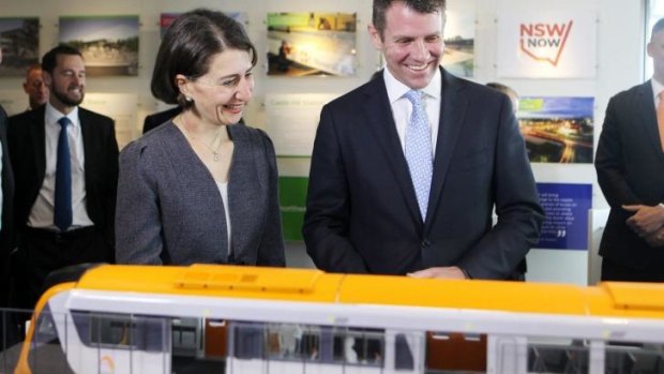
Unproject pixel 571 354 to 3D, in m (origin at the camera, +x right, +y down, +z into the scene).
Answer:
(0.35, 0.25, 1.22)

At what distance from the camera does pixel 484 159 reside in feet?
7.06

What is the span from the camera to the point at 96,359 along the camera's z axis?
1.36 meters

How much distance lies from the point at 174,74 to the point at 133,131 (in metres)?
3.60

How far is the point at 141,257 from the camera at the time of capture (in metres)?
1.93

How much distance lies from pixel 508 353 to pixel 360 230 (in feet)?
3.31

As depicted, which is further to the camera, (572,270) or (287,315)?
(572,270)

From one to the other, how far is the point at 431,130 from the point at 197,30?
65 centimetres

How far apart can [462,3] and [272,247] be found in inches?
137

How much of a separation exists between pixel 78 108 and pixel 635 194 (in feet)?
9.87

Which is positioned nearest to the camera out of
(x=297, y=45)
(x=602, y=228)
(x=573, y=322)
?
(x=573, y=322)

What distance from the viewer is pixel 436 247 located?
2133 millimetres

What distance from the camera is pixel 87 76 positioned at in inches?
219

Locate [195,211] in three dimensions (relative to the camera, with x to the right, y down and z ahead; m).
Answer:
(-0.32, 0.06, 1.96)

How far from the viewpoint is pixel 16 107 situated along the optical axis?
5668 mm

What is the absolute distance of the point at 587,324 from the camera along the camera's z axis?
122cm

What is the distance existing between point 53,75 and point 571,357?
13.5 feet

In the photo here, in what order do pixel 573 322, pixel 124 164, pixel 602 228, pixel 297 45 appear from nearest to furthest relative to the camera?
pixel 573 322 < pixel 124 164 < pixel 602 228 < pixel 297 45

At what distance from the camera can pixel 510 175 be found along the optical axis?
2158 millimetres

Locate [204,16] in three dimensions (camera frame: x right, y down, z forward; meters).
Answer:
(-0.31, -0.42, 2.03)

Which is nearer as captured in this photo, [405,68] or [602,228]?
[405,68]

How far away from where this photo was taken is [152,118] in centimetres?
495

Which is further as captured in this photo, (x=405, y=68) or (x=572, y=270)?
(x=572, y=270)
